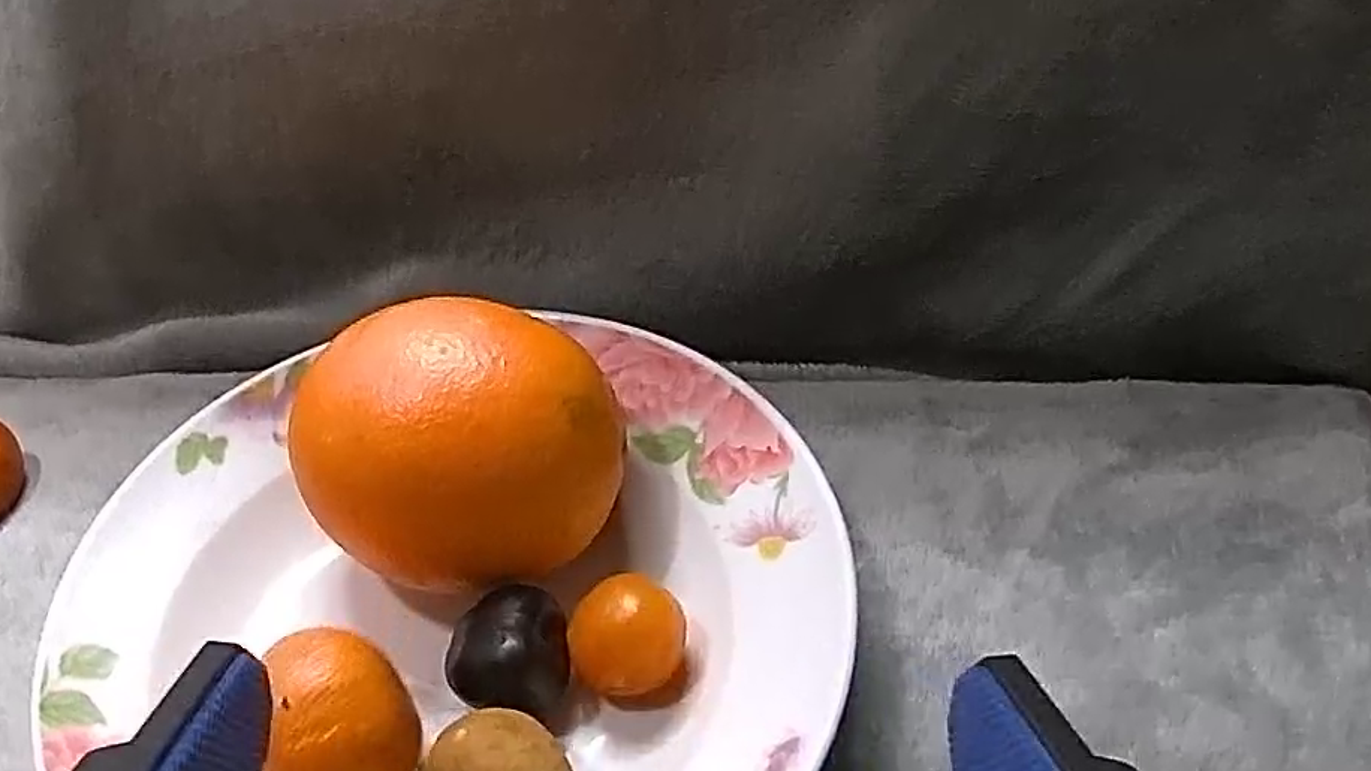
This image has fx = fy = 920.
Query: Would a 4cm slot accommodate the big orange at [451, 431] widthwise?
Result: no
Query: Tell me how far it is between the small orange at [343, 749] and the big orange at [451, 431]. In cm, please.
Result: approx. 6.3cm
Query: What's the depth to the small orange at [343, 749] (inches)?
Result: approx. 6.1in
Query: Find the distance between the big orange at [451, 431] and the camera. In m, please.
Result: approx. 0.174m
